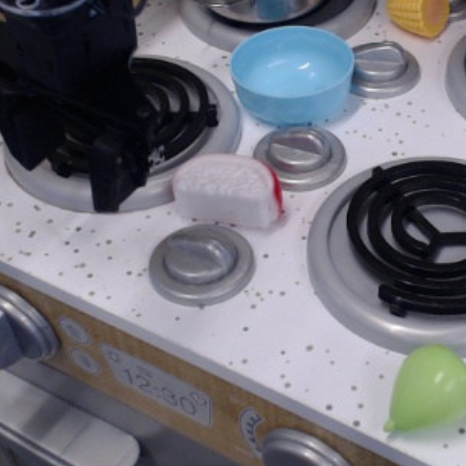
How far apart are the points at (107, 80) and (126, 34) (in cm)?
2.3
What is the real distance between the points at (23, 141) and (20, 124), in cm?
1.0
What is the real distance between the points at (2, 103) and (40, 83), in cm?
3.6
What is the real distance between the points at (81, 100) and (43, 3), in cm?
4.6
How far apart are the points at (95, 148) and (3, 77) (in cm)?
5.8
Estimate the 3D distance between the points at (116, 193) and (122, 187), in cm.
1.5
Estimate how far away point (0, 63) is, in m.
0.409
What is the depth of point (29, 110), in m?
0.431
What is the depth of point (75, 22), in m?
0.368
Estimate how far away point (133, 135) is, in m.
0.399
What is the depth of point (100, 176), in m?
0.407
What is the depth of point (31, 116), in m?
0.433
